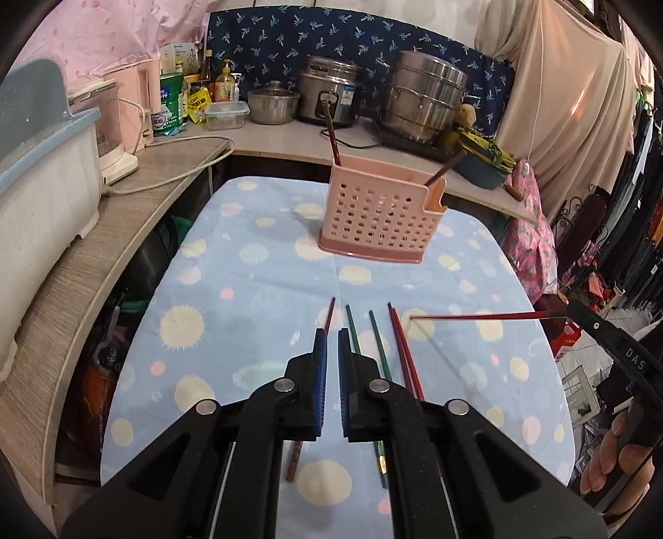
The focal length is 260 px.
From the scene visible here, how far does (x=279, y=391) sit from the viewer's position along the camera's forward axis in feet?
0.235

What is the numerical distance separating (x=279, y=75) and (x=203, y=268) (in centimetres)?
103.9

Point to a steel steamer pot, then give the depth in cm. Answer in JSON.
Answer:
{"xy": [427, 101], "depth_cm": 64.3}

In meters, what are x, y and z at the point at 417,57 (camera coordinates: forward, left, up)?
(0.566, -0.271, 0.669)

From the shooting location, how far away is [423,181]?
0.385 m

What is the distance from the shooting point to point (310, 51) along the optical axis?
796mm

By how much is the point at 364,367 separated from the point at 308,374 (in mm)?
21

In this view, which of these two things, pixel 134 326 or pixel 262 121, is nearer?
pixel 134 326

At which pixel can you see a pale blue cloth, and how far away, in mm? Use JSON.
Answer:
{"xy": [248, 290], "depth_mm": 333}

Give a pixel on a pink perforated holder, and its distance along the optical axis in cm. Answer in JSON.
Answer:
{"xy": [379, 224], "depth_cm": 37.4}

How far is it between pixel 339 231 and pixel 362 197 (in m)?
0.070

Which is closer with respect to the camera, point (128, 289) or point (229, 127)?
point (128, 289)

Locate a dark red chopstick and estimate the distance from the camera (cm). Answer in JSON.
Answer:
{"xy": [329, 314], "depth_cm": 32.9}

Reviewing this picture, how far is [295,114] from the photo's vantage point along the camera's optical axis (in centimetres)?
80.3

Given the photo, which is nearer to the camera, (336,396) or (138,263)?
(336,396)

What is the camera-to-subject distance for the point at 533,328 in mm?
368

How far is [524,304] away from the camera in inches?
16.13

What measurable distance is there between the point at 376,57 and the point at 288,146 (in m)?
0.679

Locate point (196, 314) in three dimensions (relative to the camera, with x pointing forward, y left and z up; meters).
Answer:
(0.290, 0.174, -0.058)

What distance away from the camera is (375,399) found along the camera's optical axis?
7.0cm

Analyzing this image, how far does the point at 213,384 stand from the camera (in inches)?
9.28

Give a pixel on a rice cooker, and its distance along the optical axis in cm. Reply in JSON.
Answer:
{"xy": [329, 97], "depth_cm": 73.1}
